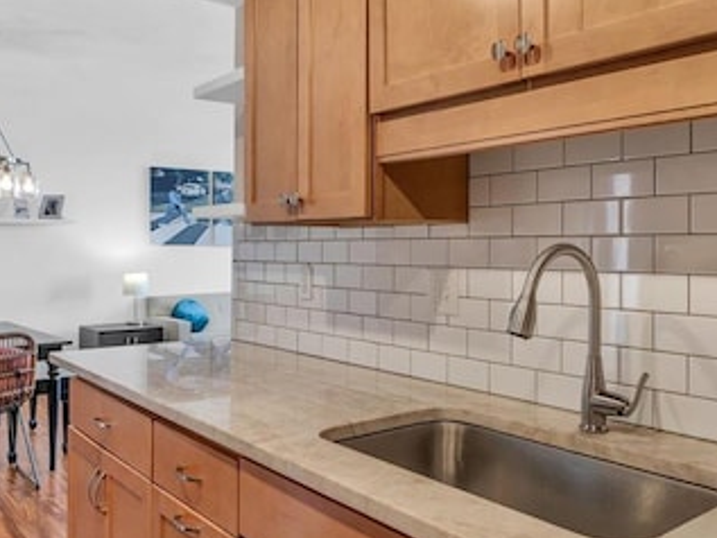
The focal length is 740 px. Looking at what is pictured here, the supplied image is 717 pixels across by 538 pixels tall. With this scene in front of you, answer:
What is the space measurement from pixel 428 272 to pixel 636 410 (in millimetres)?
721

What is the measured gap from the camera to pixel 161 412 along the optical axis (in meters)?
1.74

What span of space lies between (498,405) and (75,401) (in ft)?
4.45

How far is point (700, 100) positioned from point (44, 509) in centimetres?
354

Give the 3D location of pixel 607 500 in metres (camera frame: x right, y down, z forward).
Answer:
(0.45, 0.42, 1.29)

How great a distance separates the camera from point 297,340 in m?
2.55

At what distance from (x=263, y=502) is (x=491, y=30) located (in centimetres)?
97

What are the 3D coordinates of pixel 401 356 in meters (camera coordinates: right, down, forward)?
(0.13, 0.24, 2.07)

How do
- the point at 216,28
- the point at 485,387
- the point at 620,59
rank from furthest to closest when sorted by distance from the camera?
the point at 216,28
the point at 485,387
the point at 620,59

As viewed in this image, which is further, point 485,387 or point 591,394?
point 485,387

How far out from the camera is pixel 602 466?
1303mm

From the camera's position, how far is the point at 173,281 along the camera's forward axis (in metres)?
6.97

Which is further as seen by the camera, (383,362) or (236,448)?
(383,362)

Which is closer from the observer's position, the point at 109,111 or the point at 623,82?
the point at 623,82

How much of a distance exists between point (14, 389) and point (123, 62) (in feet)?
7.49

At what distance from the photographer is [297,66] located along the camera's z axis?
6.41ft

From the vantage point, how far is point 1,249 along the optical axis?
244 inches

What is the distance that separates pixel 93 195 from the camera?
6541mm

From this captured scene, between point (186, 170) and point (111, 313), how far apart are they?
1420 millimetres

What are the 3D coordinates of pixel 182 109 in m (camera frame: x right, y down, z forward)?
(-1.55, -1.44, 6.87)

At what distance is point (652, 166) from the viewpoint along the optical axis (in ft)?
4.60

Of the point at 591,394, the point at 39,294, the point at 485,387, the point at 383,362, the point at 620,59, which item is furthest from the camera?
the point at 39,294

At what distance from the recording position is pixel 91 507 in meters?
2.21
